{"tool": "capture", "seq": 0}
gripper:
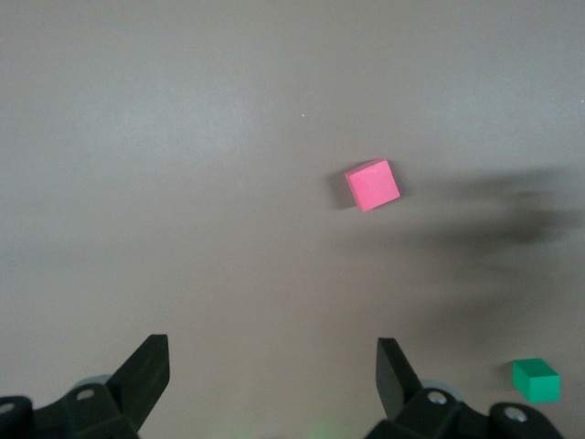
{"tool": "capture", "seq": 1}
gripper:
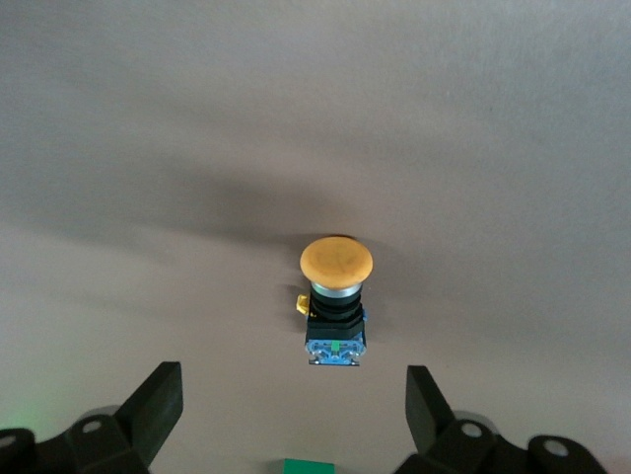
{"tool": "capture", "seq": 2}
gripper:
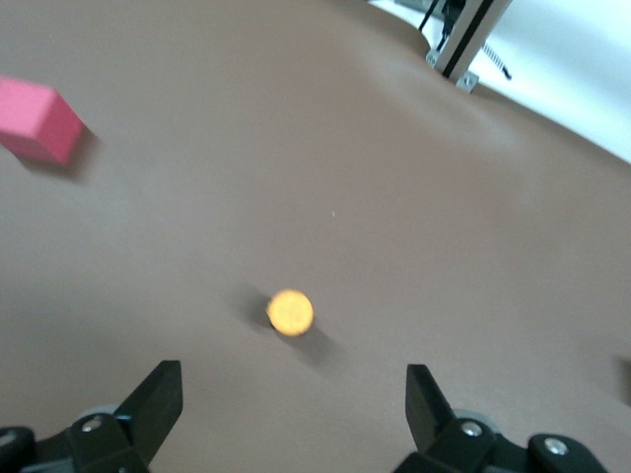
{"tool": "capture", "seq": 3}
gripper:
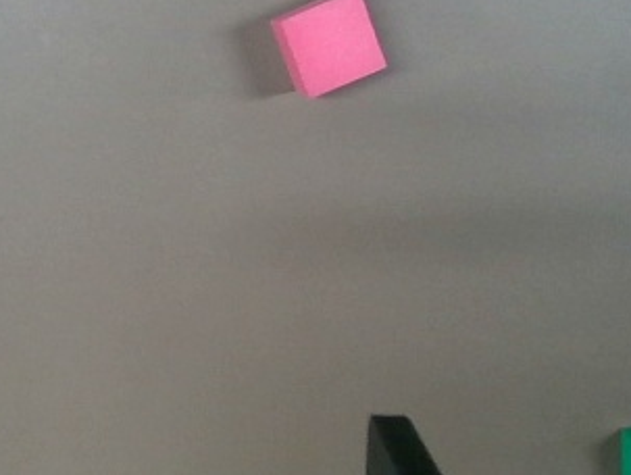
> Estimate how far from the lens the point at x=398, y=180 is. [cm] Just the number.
66.3
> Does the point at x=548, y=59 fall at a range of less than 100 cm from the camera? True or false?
True.
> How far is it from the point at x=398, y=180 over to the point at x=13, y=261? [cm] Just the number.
31.6
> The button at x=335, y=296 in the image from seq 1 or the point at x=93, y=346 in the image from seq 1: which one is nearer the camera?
button at x=335, y=296 in the image from seq 1
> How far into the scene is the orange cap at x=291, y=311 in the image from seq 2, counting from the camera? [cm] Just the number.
33.1
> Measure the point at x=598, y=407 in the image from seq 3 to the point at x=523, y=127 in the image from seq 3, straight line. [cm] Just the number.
25.4
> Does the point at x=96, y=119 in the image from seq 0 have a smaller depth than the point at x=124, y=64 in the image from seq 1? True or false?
False.
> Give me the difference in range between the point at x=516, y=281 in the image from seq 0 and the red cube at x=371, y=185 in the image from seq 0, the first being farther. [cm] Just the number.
8.2
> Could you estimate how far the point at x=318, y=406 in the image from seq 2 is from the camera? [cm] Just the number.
38.2
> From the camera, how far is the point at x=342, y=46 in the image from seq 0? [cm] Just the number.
53.9
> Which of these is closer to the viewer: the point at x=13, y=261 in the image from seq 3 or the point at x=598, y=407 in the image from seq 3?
point at x=13, y=261 in the image from seq 3
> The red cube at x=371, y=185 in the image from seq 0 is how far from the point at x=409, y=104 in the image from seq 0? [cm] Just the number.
14.8
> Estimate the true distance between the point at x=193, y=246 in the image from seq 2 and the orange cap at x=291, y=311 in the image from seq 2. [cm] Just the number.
15.5
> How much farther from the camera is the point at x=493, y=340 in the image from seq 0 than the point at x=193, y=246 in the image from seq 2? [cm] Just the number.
21.2
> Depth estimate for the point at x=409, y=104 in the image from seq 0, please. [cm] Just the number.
55.3
